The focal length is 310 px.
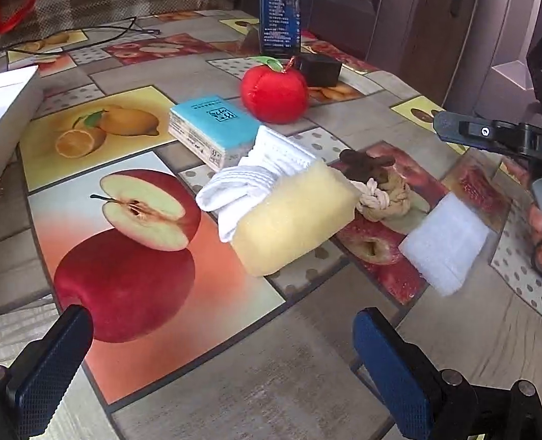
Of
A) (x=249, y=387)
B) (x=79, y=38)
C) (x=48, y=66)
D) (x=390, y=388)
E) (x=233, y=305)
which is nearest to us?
(x=390, y=388)

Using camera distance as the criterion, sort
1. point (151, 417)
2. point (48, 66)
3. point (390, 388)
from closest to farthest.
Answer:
point (390, 388), point (151, 417), point (48, 66)

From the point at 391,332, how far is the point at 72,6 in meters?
0.813

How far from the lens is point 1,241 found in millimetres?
138

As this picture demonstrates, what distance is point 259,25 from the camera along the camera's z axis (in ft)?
1.295

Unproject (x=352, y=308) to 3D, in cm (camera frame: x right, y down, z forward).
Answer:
(4.7, 4.9, 16.7)

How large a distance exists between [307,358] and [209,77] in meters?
0.329

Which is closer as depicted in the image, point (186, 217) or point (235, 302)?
point (235, 302)

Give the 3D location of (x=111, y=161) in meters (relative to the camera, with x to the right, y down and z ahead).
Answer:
(-0.117, -0.044, 0.209)

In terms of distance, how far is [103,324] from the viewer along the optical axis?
128 mm

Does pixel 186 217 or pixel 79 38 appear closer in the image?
pixel 186 217

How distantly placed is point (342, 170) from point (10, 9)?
73.0 centimetres

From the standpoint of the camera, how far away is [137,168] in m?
0.208

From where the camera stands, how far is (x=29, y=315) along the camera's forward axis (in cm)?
11.7

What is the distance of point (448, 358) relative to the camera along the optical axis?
15.4cm

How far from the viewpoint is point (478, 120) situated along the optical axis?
171 mm

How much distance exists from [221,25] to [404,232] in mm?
548

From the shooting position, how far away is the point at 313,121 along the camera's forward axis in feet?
1.013

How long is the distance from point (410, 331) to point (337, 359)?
0.053 m

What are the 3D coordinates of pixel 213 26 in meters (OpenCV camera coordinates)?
(-0.100, -0.386, 0.532)

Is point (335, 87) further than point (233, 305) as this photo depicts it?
Yes

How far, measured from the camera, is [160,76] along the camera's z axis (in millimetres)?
331

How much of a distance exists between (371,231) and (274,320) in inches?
3.90
